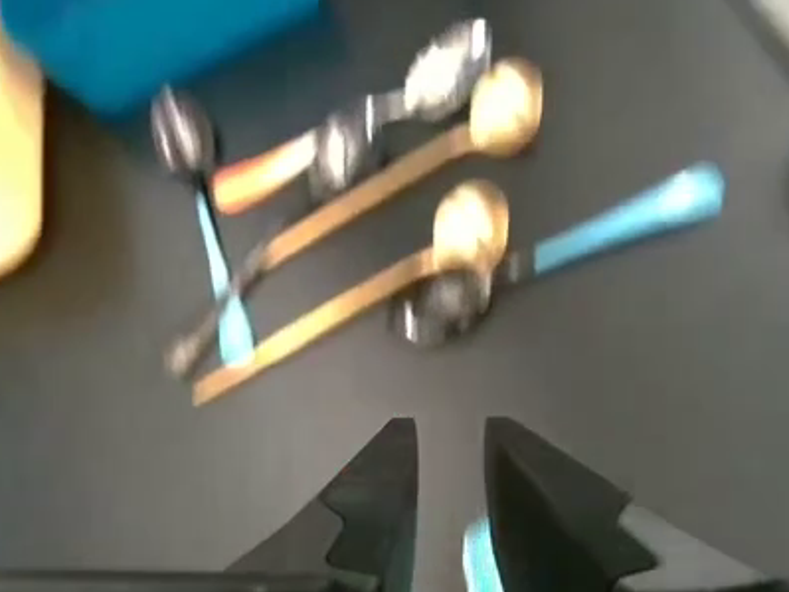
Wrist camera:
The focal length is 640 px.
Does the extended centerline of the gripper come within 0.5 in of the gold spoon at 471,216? nope
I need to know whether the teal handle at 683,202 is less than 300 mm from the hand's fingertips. yep
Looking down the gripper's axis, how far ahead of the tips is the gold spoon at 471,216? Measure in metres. 0.209 m
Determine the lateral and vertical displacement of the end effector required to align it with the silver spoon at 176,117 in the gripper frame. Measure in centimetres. left: 13.0 cm / up: 4.6 cm
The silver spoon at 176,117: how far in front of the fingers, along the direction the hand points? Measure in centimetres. 28.2 cm
